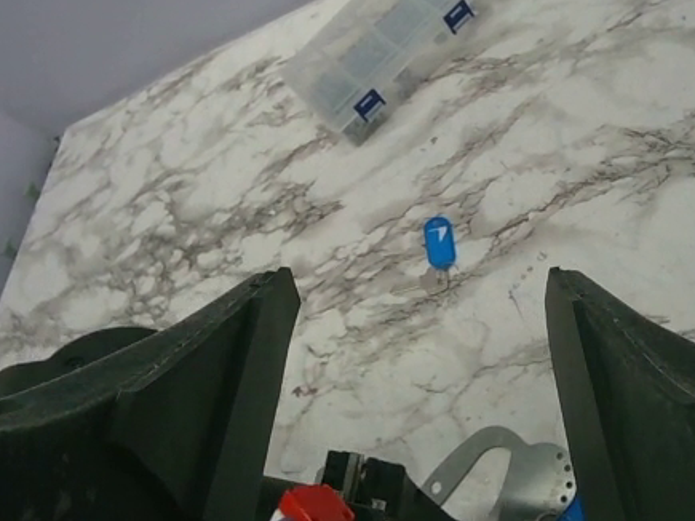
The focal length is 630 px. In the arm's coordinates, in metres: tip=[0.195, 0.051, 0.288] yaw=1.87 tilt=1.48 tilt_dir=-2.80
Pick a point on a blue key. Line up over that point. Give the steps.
Blue key: pixel (440, 242)
Going straight down, the gripper lands at: (662, 483)
Offset right in the picture ≈ -0.134 m
Offset up in the picture ≈ 0.192 m
Picture right, in the arm's axes = (cos(yaw), sin(yaw)) = (cos(1.87), sin(1.87)) = (-0.295, 0.956)
Picture up, in the arm's axes = (-sin(yaw), cos(yaw)) = (-0.956, -0.295)
Move = offset right · picture right + offset up · picture up = -0.134 · (-0.295, 0.956) + 0.192 · (-0.956, -0.295) = (-0.144, -0.185) m
Goal = tip + move = (0.195, 0.051) + (-0.144, -0.185) = (0.051, -0.134) m
Length of the move = √((-0.144)² + (-0.185)²) = 0.234 m
Lined up before the move (within 0.02 m)? 0.234 ≥ 0.02, so no
